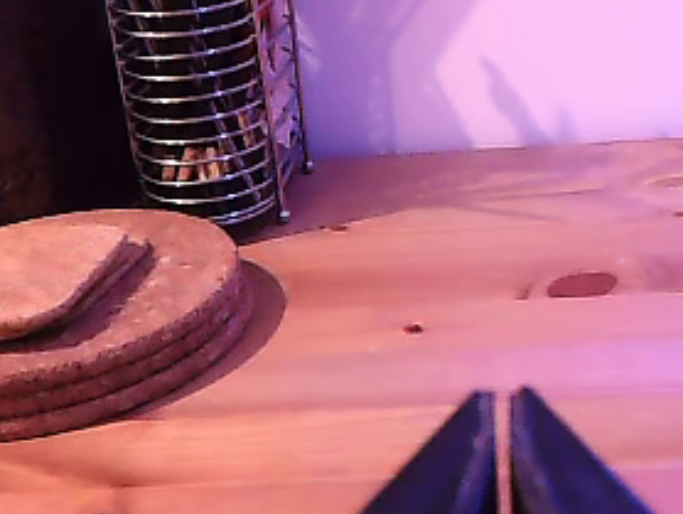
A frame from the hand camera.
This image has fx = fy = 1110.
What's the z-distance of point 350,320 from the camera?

49.0 cm

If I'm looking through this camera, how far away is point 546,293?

49.2 cm

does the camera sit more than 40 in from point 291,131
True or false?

false

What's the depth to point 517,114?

66.7 cm

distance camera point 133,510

38.5 cm

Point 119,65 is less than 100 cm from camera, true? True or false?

true

